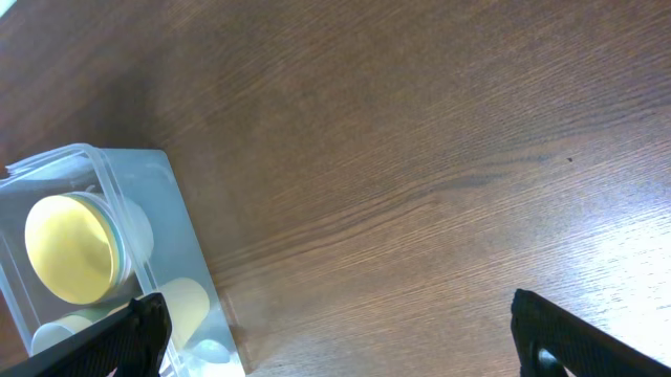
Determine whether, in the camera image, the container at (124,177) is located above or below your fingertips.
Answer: The container at (124,177) appears above the fingertips in the camera image.
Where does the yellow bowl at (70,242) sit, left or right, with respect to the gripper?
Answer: Easy: left.
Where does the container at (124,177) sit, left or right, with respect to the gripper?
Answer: Easy: left.
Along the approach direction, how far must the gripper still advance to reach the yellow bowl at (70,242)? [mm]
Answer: 226 mm more.
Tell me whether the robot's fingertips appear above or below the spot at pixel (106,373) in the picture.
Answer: The robot's fingertips appear above the spot at pixel (106,373) in the picture.
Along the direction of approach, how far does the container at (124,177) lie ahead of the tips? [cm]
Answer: 21.4 cm along the approach axis.
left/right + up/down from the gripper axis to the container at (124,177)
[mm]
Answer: The sideways and vertical offset from the gripper's axis to the container at (124,177) is 193 mm to the left and 50 mm down.
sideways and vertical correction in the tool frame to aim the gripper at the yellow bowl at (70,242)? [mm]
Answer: It's 278 mm to the left and 130 mm down.
